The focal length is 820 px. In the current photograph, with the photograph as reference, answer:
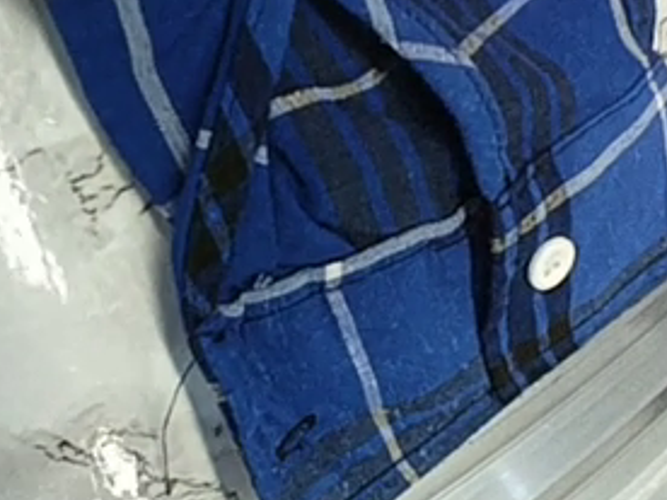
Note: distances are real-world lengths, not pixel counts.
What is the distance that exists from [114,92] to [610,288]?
0.12m

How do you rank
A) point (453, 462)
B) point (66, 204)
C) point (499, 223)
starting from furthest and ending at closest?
1. point (453, 462)
2. point (499, 223)
3. point (66, 204)

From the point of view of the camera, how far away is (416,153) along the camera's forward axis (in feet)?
0.51

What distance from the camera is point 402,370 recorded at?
16.3 cm

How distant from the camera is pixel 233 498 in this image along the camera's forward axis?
157 mm

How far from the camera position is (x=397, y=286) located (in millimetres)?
158

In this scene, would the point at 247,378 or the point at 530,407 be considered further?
the point at 530,407

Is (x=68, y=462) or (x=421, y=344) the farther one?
(x=421, y=344)

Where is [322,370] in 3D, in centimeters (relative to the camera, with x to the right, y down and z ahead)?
(-0.2, 2.3, 15.4)

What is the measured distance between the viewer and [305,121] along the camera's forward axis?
0.14 m

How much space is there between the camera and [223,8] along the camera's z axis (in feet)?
0.42

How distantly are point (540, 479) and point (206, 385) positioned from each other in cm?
9.9

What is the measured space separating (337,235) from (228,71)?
3.8 centimetres

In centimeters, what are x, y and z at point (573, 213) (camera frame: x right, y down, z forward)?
(5.3, -0.7, 17.4)

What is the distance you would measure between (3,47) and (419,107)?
76 mm

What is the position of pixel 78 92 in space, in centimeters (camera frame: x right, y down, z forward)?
(-4.3, -2.6, 13.1)

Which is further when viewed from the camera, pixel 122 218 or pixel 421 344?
pixel 421 344

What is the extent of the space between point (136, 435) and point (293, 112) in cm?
6.5

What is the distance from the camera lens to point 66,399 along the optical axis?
13.7 centimetres

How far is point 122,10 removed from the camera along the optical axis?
11.9cm

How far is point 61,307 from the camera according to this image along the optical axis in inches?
5.29

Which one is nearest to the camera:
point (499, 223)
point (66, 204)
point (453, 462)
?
point (66, 204)

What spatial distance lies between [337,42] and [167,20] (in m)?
0.03
